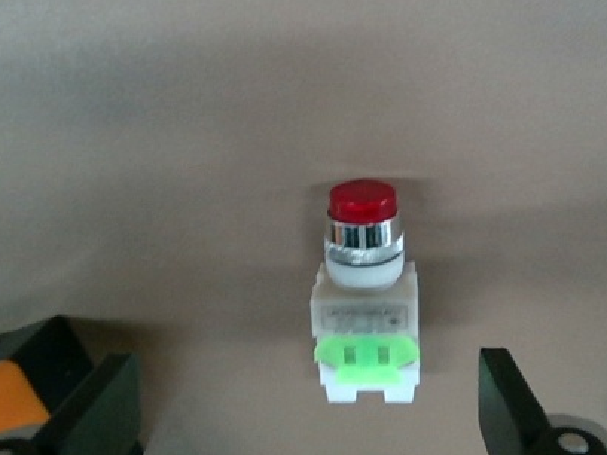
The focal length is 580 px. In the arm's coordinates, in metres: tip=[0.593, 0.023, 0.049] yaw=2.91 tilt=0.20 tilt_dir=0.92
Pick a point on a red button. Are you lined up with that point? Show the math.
Red button: at (369, 296)
Spot straight below the gripper: (326, 301)
Error right in the image ≈ 0.015 m
Error up in the image ≈ 0.001 m
Image right, in the arm's axes = (cos(yaw), sin(yaw)) = (cos(2.91), sin(2.91)) = (-0.973, 0.230)
Image up, in the arm's axes = (-sin(yaw), cos(yaw)) = (-0.230, -0.973)
Move = error right · image right + error up · image up = 0.015 · (-0.973, 0.230) + 0.001 · (-0.230, -0.973) = (-0.015, 0.002) m
New position = tip + move = (0.593, 0.023) + (-0.015, 0.002) = (0.578, 0.025) m
Length of the move = √((-0.015)² + 0.002²) = 0.015 m
Lined up (within 0.02 m)? 0.015 < 0.02, so yes
